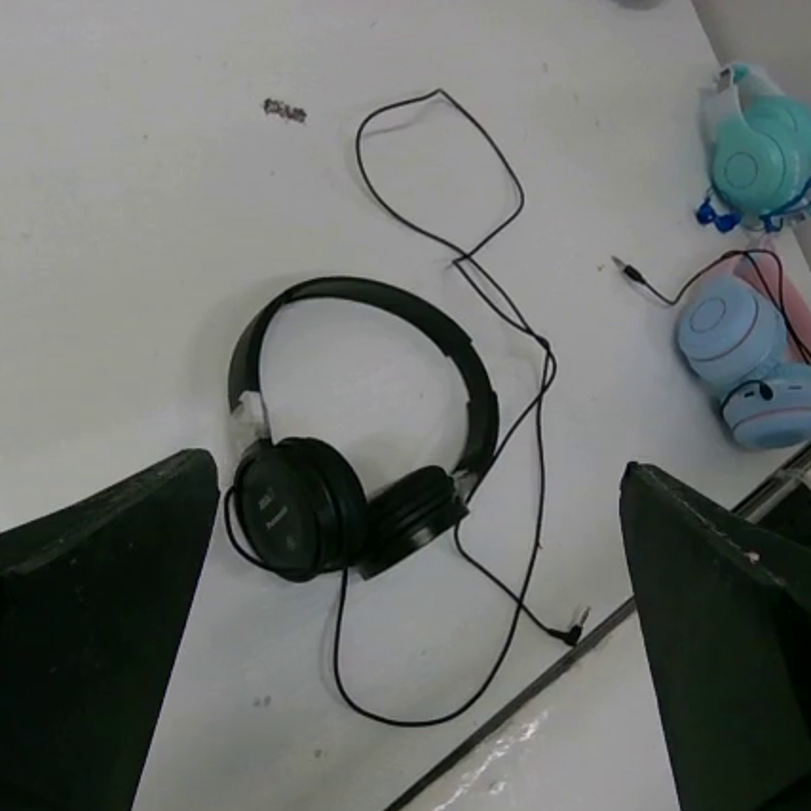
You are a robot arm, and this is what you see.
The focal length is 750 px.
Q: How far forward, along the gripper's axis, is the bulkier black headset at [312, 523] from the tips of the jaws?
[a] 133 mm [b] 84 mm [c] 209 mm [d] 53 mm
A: [b] 84 mm
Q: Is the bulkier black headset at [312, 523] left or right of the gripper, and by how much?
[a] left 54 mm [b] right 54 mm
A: [a] left 54 mm
